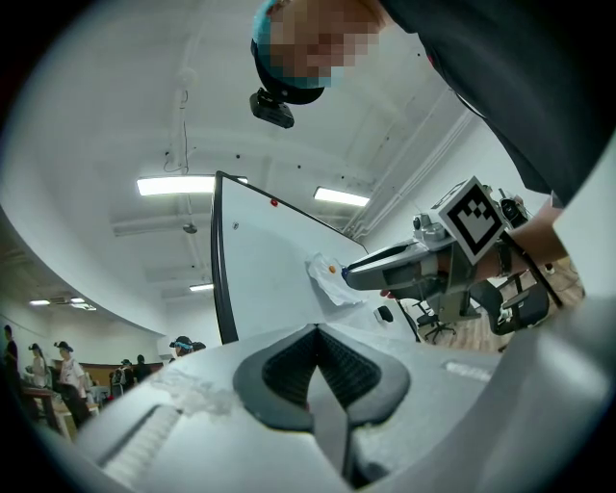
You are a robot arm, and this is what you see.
The whiteboard at <261, 271> lies at roughly 0.28 metres from the camera.
In this image, the depth of the surface at <273, 170> is roughly 2.42 metres.
Looking through the camera, the surface at <411, 171> is about 3.11 metres away.
The actual distance between the surface at <412, 330> and the whiteboard at <261, 271> is close to 1.19 metres.
Seen from the camera, the surface at <362, 189> lies at a depth of 3.52 metres.
